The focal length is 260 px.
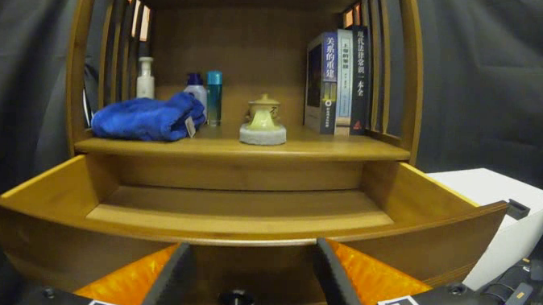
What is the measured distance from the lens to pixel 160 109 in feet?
1.354

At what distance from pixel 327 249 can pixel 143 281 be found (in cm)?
9.9

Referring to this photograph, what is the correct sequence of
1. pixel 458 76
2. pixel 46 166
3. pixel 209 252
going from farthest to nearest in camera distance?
pixel 458 76
pixel 46 166
pixel 209 252

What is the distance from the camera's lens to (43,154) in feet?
2.643

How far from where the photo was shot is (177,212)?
41.7 centimetres

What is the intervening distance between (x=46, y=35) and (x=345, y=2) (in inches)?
47.10

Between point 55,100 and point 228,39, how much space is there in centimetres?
86.2

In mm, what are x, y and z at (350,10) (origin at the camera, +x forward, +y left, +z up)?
(628, -233, 463)

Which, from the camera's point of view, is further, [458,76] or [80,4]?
[458,76]

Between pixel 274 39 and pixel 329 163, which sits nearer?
pixel 329 163

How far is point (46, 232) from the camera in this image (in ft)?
0.456

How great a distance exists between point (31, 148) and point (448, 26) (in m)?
2.107

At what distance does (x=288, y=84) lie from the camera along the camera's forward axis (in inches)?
28.71

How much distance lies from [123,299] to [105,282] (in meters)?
0.018

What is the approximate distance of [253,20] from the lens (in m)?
0.675

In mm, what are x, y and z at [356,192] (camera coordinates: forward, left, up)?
(541, -183, -100)

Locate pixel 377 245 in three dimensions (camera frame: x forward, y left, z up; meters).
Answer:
(0.162, -0.074, -0.074)

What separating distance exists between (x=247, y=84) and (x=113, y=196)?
1.613ft

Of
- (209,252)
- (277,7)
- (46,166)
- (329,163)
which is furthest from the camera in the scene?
(46,166)

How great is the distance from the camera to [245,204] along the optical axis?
1.537ft

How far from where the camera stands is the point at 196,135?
50.2cm

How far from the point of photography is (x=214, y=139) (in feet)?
1.547

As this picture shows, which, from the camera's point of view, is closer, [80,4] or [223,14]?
[80,4]
